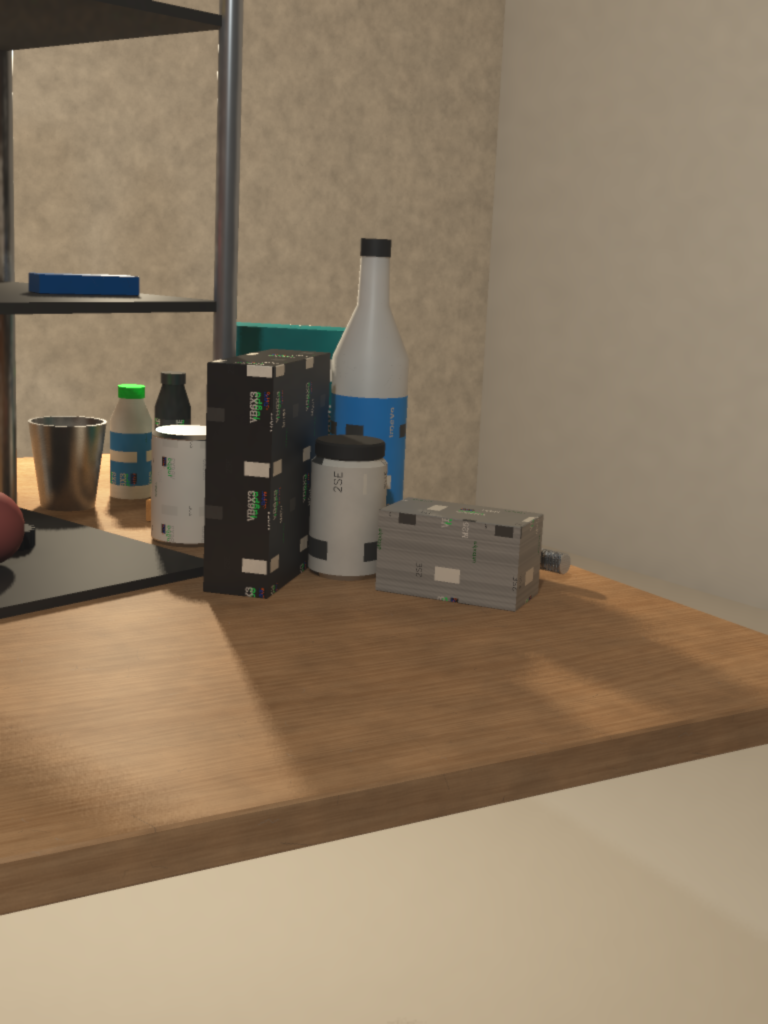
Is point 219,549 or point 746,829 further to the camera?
point 746,829

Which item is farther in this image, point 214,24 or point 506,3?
point 506,3

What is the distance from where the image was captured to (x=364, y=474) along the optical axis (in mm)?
1158

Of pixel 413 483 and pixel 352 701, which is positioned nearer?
pixel 352 701

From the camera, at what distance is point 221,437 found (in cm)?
109.2

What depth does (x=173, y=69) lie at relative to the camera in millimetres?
4193

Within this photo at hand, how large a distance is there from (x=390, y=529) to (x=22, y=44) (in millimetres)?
586

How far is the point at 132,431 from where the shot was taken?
148.0cm

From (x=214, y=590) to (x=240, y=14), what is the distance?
1.569 ft

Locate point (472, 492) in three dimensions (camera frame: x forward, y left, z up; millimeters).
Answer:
(5316, -357, 79)

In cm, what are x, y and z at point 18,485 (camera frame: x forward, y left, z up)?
(154.6, 42.8, 3.1)

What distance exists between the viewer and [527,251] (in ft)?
16.321

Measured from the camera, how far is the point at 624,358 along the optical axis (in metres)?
4.637

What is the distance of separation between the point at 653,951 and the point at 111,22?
1.668 meters

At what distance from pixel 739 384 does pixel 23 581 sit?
11.511 feet

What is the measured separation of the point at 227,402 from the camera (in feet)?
3.559

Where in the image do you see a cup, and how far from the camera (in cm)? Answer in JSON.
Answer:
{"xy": [67, 460], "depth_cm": 139.9}

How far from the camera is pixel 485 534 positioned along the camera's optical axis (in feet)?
3.616
